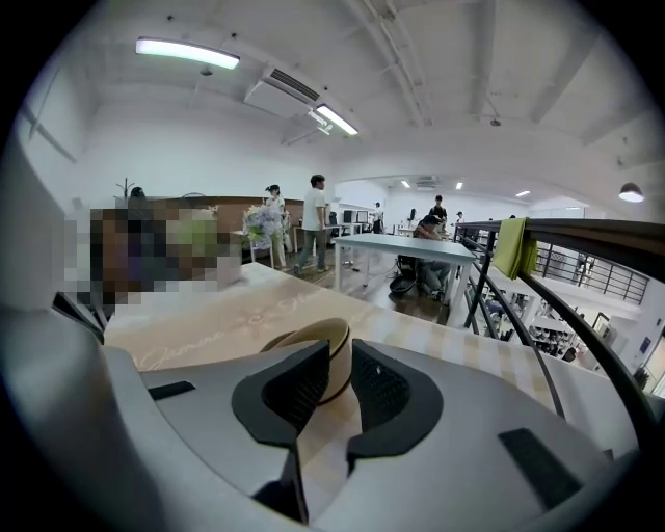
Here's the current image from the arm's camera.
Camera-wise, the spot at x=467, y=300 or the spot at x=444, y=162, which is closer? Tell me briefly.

The spot at x=467, y=300 is closer.

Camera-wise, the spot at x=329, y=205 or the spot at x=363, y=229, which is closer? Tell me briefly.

The spot at x=329, y=205 is closer.

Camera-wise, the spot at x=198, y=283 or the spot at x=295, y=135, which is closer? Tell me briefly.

The spot at x=198, y=283 is closer.

